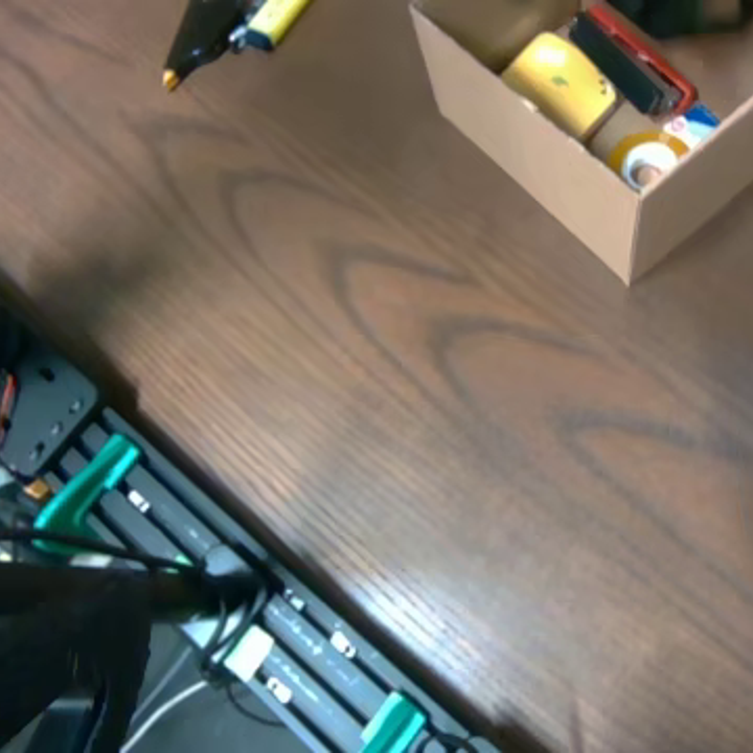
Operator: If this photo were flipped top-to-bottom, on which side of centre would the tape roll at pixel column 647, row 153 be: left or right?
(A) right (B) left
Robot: (A)
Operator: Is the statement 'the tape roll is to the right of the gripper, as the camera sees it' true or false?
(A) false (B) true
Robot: (B)
